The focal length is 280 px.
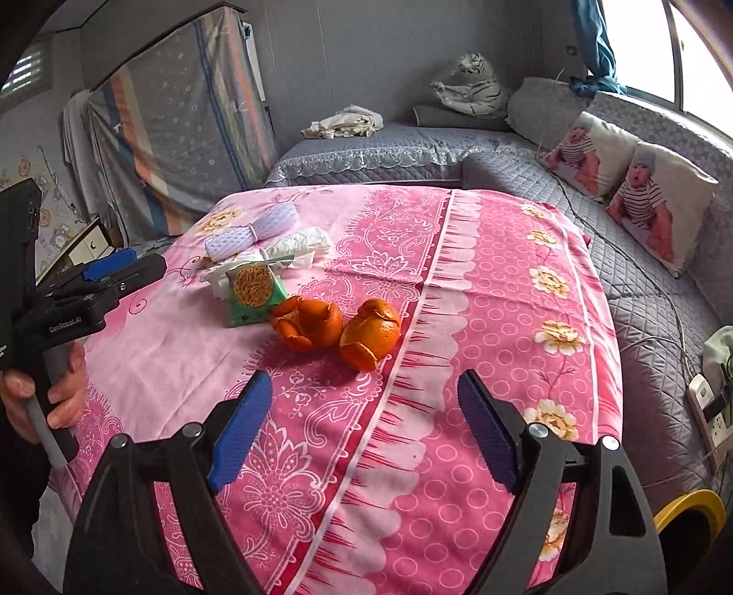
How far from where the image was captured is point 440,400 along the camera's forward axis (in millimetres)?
202

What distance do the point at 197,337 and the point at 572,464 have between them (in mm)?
344

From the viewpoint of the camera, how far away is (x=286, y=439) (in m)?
0.193

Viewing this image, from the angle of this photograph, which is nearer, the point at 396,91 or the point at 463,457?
the point at 463,457

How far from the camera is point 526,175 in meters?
0.874

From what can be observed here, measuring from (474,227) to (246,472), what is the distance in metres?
0.380

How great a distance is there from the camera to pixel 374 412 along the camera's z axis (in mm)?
206

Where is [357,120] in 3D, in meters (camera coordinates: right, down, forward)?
(-0.055, -1.100, 1.500)

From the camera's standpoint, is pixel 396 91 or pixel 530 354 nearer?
pixel 530 354

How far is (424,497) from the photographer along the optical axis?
0.147 meters

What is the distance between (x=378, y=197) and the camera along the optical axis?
448mm

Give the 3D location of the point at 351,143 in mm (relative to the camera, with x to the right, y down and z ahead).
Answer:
(-80, -831, 1360)

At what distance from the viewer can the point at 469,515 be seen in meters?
0.130

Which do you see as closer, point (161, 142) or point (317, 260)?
point (317, 260)

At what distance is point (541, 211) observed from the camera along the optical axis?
37.7cm

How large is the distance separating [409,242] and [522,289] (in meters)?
0.154

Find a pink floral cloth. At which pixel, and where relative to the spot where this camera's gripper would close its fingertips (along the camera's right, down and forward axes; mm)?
(481, 284), offset (120, -50, 150)

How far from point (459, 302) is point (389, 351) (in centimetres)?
8.5

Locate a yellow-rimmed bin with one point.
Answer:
(691,512)
